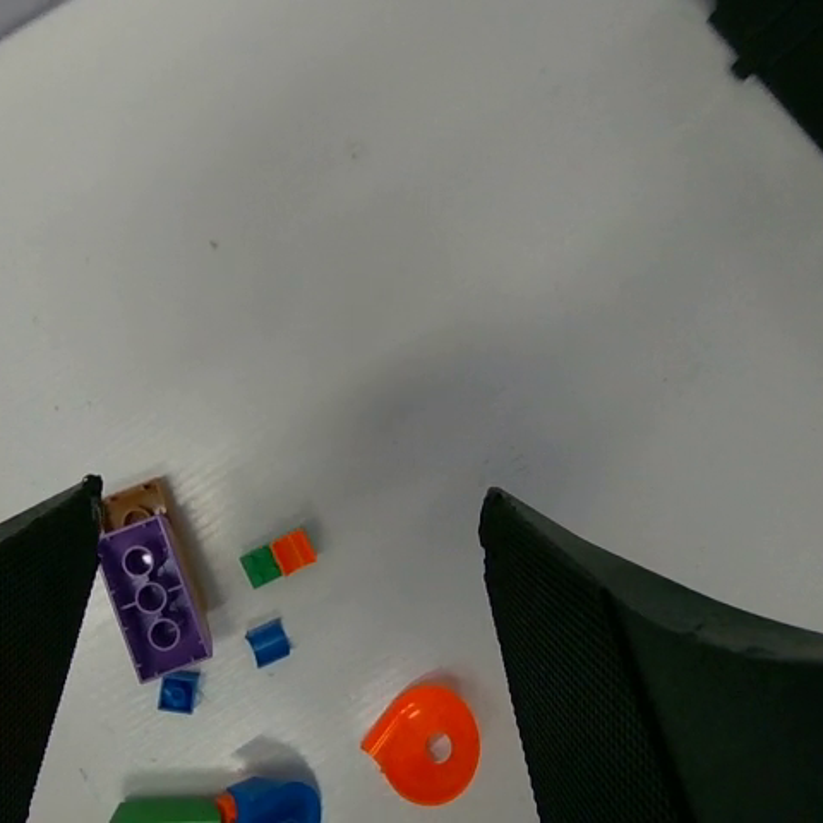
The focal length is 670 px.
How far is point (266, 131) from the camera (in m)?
0.33
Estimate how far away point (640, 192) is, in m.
0.33
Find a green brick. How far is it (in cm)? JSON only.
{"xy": [261, 566], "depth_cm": 30.1}
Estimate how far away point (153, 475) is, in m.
0.31
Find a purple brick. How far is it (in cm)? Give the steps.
Position in the image: (151, 592)
Edge pixels: (128, 527), (178, 668)
Size in pixels = sqrt((178 - 128)**2 + (668 - 527)**2) = 150 px
True size ~ 6.2 cm
Depth = focal length * true size / size in pixels = 670 * 6.2 / 150 = 27.7 cm
